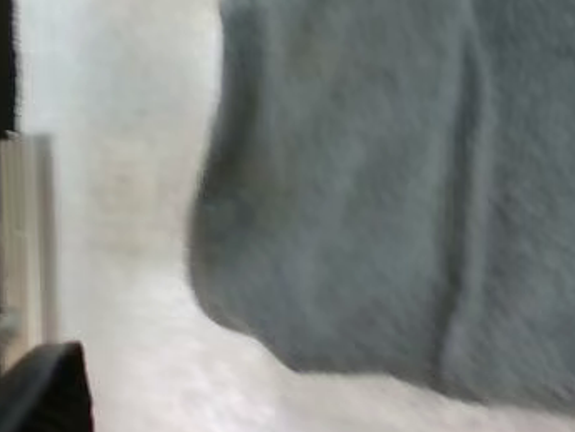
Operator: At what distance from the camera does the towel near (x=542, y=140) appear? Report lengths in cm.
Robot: 25.0 cm
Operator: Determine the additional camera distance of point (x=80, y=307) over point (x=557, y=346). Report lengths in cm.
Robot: 33.0 cm
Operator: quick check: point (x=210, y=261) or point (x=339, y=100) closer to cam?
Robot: point (x=339, y=100)
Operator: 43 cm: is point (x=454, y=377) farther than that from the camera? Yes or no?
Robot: no
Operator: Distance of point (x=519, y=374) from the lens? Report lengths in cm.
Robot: 26.3 cm
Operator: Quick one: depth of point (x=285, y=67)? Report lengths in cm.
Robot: 36.1 cm
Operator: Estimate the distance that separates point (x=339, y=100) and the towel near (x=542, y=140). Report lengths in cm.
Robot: 9.5 cm
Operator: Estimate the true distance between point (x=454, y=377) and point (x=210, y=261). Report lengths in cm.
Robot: 15.7 cm
